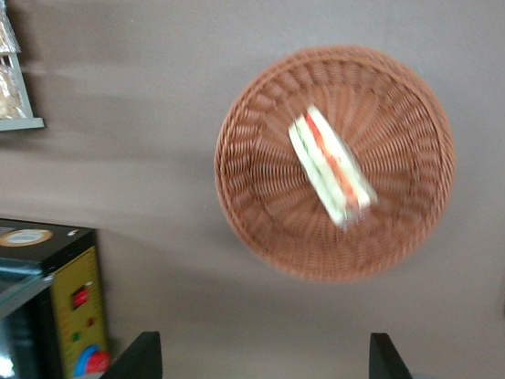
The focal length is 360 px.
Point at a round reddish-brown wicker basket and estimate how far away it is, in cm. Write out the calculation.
Position in the image: (380, 107)
Opposite edges: (258, 254), (413, 73)
Size in pixels = √((413 − 258)² + (254 − 73)²) = 238 px
Physical size ≈ 28.9 cm
Distance = focal length × physical size ÷ size in pixels = 360 × 28.9 ÷ 238 = 43.7 cm
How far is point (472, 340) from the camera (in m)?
0.572
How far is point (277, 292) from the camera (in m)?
0.564
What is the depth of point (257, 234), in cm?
48.8
